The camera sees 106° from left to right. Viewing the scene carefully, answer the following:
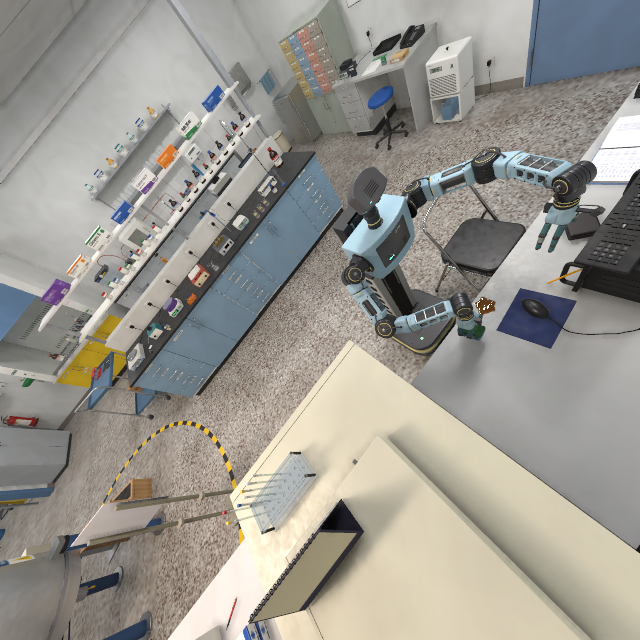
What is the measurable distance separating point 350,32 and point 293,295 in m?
3.611

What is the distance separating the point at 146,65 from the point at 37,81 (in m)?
1.411

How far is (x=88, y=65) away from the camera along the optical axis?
3.349 metres

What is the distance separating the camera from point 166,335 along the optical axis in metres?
2.589

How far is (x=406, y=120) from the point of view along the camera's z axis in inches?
134.61

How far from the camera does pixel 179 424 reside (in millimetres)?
3204

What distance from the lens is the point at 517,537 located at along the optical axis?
489 mm

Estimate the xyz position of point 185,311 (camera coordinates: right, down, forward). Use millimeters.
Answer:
(-1459, -92, 2594)

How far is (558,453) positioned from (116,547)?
4.403 metres

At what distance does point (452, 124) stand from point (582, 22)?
1.078 metres

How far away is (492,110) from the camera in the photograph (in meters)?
2.653

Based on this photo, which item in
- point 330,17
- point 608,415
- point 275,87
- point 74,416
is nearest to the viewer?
point 608,415

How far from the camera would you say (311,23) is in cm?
304.7

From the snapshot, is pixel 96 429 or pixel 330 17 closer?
pixel 330 17

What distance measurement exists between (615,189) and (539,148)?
1624mm

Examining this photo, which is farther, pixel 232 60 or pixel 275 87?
pixel 275 87

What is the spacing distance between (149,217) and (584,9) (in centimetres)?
598.6

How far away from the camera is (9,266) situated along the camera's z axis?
11.511ft

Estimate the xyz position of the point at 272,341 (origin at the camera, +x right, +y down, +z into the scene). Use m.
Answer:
(-0.584, 0.264, 2.939)

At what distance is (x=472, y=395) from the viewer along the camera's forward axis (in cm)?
101.8

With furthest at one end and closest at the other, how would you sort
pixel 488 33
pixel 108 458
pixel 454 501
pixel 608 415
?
pixel 108 458 > pixel 488 33 > pixel 608 415 > pixel 454 501

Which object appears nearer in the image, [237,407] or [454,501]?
[454,501]

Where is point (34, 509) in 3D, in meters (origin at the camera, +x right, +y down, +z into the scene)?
(-5.212, 3.459, 4.366)
